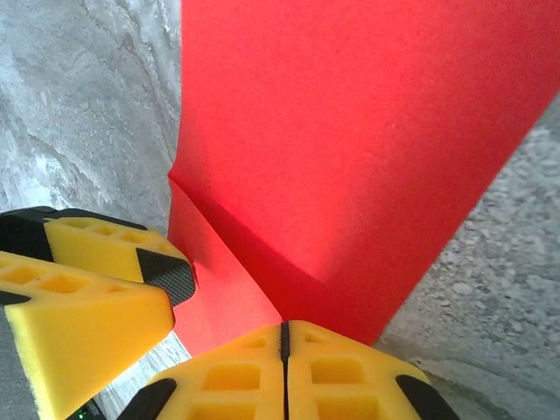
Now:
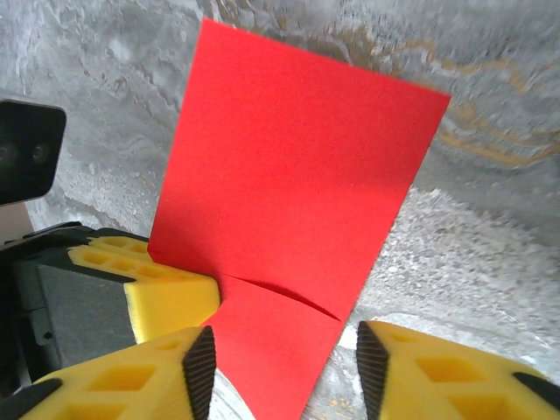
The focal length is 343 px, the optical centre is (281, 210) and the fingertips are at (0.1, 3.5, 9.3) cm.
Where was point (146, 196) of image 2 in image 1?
[99, 135]
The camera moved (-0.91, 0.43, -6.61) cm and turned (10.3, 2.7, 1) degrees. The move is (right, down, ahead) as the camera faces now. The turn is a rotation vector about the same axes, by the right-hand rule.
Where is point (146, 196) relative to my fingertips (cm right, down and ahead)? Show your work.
Same point in image 1: (99, 135)
Lens distortion: small
Without the rotation = (99, 135) rotated by (-10.3, -2.7, -1) degrees = (81, 200)
Disparity in x = 81 - 146 = -65 px
Pixels from centre = 81 - 281 = -200 px
Depth = (focal length * move right - pixels from centre * move ahead) / disparity = (343 * (-0.91) - (-200) * (-6.61)) / (-65) = (-312.13 - 1322) / (-65) = -1634.13 / (-65) = 25.1 cm
Right of the camera = (x - centre x) * depth / focal length = (146 - 281) * 25.1 / 343 = -9.9 cm
Down from the camera = (y - centre y) * depth / focal length = (196 - 210) * 25.1 / 343 = -1.0 cm
From the fingertips = (right, down, depth) - fingertips = (-9.9, -1.0, 25.1) - (0.1, 3.5, 9.3) = (-10.0, -4.5, 15.8) cm
Between the fingers? no
